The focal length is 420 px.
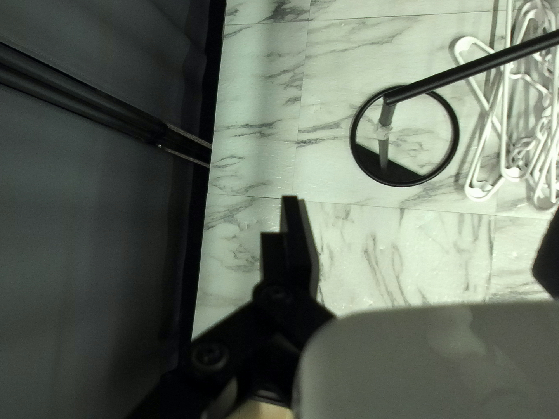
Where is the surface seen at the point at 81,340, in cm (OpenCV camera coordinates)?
(-30.1, 19.9, 62.5)

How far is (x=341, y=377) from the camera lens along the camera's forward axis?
72 millimetres

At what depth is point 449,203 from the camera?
66.7cm

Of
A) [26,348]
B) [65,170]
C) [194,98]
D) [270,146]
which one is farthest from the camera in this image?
[194,98]

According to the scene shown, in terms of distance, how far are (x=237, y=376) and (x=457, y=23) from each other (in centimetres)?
73.0

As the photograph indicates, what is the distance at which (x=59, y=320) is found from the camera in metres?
0.58

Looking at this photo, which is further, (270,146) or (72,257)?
(270,146)

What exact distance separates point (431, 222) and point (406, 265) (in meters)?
0.08

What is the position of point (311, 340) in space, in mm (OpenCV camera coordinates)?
(6, 27, 88)

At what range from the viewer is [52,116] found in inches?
21.94

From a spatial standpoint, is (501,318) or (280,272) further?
(280,272)

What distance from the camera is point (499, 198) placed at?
65.1cm

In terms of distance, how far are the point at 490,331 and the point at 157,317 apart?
32.29 inches

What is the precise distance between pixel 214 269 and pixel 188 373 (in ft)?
2.19

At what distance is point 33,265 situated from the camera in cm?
53.6

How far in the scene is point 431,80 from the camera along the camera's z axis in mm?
349

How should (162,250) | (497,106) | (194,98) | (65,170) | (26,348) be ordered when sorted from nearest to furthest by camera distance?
1. (26,348)
2. (65,170)
3. (497,106)
4. (162,250)
5. (194,98)

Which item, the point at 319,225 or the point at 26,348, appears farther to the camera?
the point at 319,225

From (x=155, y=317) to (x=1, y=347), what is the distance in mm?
345

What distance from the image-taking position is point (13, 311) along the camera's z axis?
0.51 metres

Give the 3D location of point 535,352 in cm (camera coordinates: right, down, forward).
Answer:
(4.4, 2.5, 7.7)

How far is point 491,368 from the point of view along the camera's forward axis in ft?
0.24

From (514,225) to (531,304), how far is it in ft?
2.06
